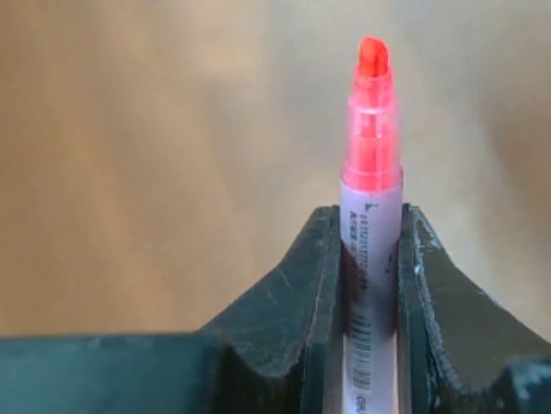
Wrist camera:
In terms of distance to the camera, between the spot at (514, 234) and the spot at (11, 241) the larger belongs to the spot at (11, 241).
Seen from the camera, of the spot at (184, 66) and the spot at (459, 339) the further one is the spot at (184, 66).
The distance from the spot at (514, 234) to the spot at (31, 131) is 20.5 centimeters.
The camera is separated from the spot at (169, 83) by 27.1 centimeters.
Of the two, the spot at (514, 90) and the spot at (31, 131), the farther is the spot at (31, 131).
The spot at (184, 66) and the spot at (514, 90) sit about 12.6 centimeters from each other.
The spot at (11, 241) and the spot at (459, 339) sit about 27.7 centimeters from each other.
